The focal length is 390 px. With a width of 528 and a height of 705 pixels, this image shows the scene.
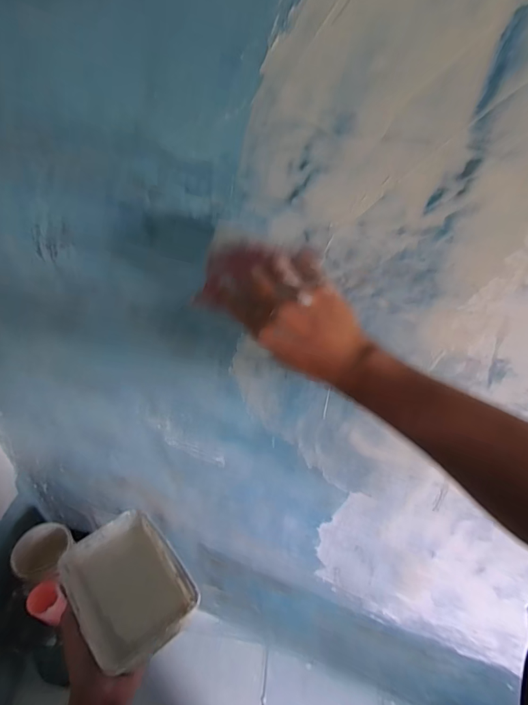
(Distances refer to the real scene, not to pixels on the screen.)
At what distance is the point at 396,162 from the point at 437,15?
9.8 cm

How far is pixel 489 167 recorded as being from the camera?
323 millimetres

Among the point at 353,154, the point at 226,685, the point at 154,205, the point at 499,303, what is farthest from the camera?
the point at 226,685

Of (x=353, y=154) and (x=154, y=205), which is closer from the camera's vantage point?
(x=353, y=154)

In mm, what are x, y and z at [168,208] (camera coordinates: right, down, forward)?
(-109, -165, 451)

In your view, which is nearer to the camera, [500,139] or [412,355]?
[500,139]

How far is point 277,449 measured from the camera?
67.1 cm

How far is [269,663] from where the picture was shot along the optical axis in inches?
52.88

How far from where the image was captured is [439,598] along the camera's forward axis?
797mm

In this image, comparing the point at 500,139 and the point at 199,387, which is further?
the point at 199,387

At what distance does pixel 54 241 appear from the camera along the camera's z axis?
55.2 cm

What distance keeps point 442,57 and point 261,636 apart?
1.63 metres

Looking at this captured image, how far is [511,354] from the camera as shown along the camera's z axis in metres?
0.42

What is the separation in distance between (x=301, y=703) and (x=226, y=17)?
1.74 metres

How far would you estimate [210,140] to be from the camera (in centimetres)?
39.1

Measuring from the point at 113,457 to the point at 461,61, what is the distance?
2.967 feet

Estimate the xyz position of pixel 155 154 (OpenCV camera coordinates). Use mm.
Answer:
(-115, -211, 420)

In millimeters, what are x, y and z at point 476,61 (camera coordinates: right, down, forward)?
(155, -212, 288)

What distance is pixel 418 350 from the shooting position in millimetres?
453

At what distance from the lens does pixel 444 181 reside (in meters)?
0.34

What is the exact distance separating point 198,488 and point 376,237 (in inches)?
26.14

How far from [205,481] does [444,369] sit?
552 mm

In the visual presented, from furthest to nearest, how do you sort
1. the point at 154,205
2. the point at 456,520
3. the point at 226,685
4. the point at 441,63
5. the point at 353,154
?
the point at 226,685
the point at 456,520
the point at 154,205
the point at 353,154
the point at 441,63
